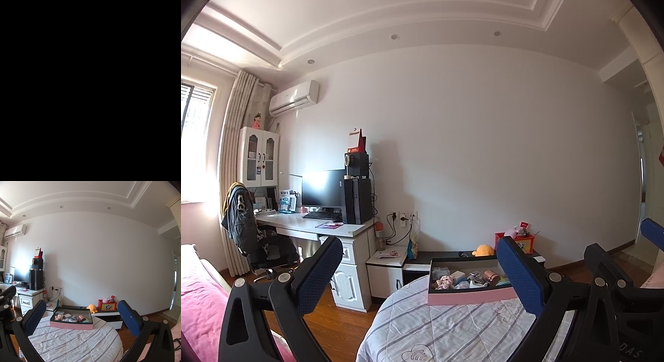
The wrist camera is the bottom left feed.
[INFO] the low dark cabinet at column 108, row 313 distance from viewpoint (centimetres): 136.0
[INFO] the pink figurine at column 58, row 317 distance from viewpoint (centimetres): 48.4
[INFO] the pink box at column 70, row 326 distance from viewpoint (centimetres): 44.8
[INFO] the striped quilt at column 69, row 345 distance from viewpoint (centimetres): 29.6
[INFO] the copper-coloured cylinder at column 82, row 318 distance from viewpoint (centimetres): 53.2
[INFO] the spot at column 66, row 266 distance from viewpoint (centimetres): 165.2
